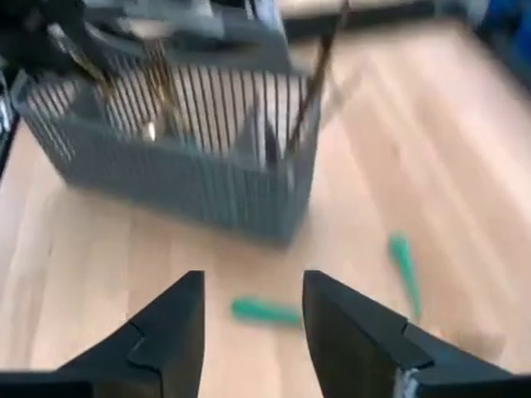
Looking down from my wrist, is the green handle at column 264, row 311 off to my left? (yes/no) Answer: No
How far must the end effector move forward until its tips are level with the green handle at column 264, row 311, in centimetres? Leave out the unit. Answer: 24.0
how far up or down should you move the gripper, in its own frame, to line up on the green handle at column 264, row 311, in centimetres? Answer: 16.0 down
